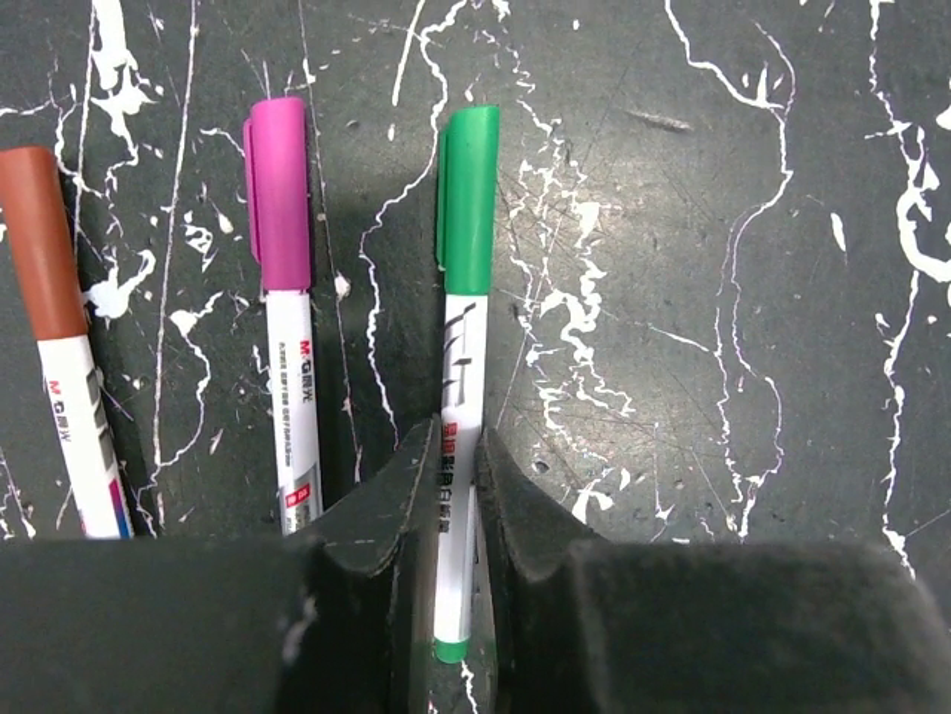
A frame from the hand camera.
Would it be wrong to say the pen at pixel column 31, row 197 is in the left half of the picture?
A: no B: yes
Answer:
A
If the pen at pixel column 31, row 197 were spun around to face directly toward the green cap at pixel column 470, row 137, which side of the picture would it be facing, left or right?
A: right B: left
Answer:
A
